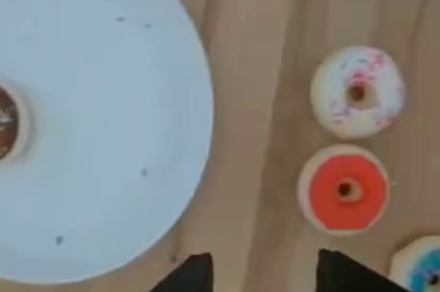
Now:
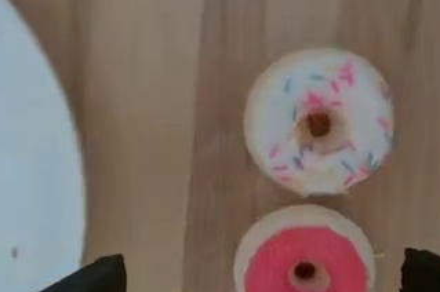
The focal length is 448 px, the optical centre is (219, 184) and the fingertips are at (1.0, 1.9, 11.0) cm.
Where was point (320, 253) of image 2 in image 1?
[357, 173]
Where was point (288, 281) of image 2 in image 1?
[335, 192]
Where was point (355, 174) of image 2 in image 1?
[381, 120]
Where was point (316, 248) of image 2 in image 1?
[354, 169]
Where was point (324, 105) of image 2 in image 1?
[363, 79]
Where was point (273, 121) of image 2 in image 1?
[332, 86]
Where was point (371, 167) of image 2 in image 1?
[392, 116]
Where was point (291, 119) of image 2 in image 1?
[343, 86]
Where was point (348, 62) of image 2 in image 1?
[380, 53]
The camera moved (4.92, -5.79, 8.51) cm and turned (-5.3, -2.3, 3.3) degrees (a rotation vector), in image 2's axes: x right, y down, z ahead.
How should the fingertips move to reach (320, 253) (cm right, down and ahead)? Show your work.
Same point in image 1: (357, 173)
Lens distortion: small
Without the rotation = (357, 173) rotated by (5.3, 2.3, -3.3) degrees = (376, 122)
Parallax in y = 122 − 253 = -131 px
Pixels from centre = 122 − 184 = -62 px
Depth = (focal length × move down − pixels from centre × move ahead) / parallax = (448 × (-5.79) − (-62) × 8.51) / (-131) = (-2593.92 − (-527.62)) / (-131) = -2066.3 / (-131) = 15.8 cm
Right of the camera = (x − centre x) × depth / focal length = (320 − 219) × 15.8 / 448 = 3.6 cm
Down from the camera = (y − centre y) × depth / focal length = (253 − 184) × 15.8 / 448 = 2.4 cm
Offset = (right, down, depth) − fingertips = (3.6, 2.4, 15.8) − (1.0, 1.9, 11.0) = (2.6, 0.5, 4.8) cm
Between the fingers? no
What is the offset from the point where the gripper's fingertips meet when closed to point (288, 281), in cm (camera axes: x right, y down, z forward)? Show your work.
Same point in image 1: (335, 192)
Lens distortion: small
Without the rotation = (335, 192) rotated by (5.3, 2.3, -3.3) degrees = (354, 143)
Parallax in y = 143 − 281 = -138 px
Pixels from centre = 143 − 184 = -41 px
Depth = (focal length × move down − pixels from centre × move ahead) / parallax = (448 × (-5.79) − (-41) × 8.51) / (-138) = (-2593.92 − (-348.91)) / (-138) = -2245.01 / (-138) = 16.3 cm
Right of the camera = (x − centre x) × depth / focal length = (288 − 219) × 16.3 / 448 = 2.5 cm
Down from the camera = (y − centre y) × depth / focal length = (281 − 184) × 16.3 / 448 = 3.5 cm
Offset = (right, down, depth) − fingertips = (2.5, 3.5, 16.3) − (1.0, 1.9, 11.0) = (1.5, 1.6, 5.3) cm
Between the fingers? no
